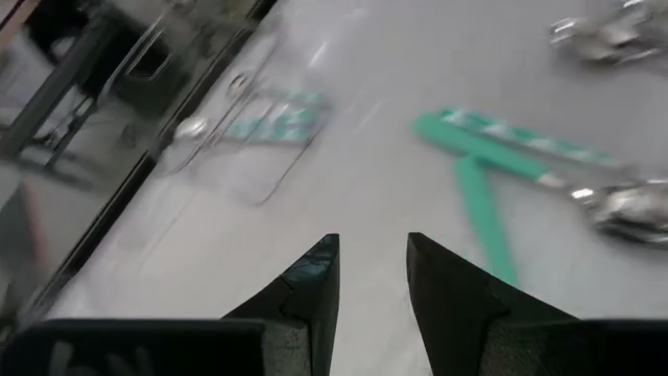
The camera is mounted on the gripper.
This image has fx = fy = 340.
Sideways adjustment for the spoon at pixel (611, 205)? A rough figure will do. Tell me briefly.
Around 15 cm right.
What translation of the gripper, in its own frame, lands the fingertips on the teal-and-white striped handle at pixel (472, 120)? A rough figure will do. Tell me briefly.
Roughly 10 cm right, 2 cm up and 17 cm forward.
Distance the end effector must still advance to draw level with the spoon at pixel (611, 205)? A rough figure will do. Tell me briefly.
I'd say 9 cm.
